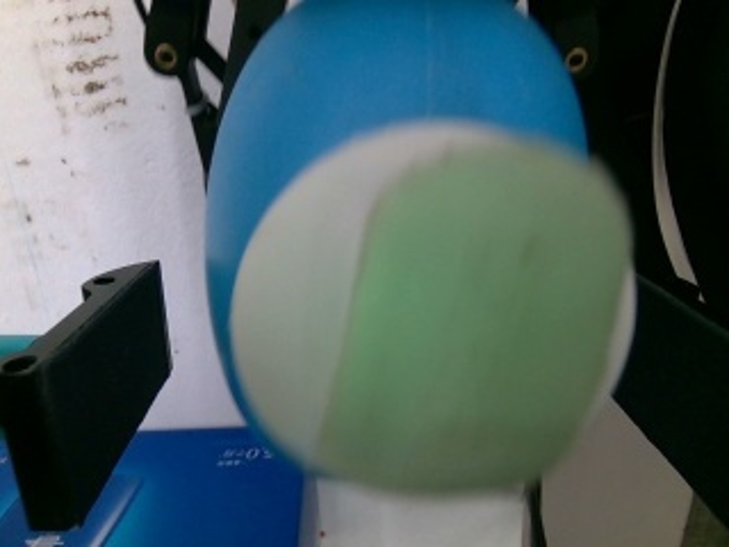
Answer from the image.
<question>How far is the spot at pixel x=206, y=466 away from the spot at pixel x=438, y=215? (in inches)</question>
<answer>10.3 inches.</answer>
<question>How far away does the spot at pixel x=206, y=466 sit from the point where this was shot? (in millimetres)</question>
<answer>284 millimetres.</answer>
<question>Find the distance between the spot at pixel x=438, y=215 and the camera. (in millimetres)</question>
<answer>76 millimetres.</answer>
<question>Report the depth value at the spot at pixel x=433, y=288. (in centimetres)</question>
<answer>7.8 centimetres.</answer>
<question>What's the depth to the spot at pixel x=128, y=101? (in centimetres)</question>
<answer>26.0 centimetres.</answer>
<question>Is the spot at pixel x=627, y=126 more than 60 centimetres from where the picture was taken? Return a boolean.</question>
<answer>False</answer>
